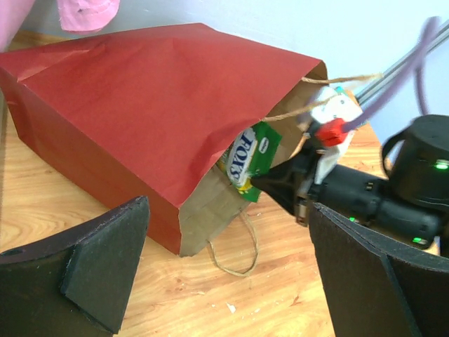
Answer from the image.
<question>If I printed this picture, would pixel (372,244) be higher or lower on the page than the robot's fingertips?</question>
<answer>lower</answer>
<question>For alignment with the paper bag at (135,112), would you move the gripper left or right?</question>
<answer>left</answer>
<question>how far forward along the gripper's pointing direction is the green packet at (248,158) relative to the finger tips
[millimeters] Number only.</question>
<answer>169</answer>
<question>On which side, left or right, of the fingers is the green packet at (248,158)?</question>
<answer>right</answer>
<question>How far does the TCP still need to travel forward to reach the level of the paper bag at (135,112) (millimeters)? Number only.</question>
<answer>125</answer>
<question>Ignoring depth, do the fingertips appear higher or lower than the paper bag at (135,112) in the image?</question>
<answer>lower</answer>
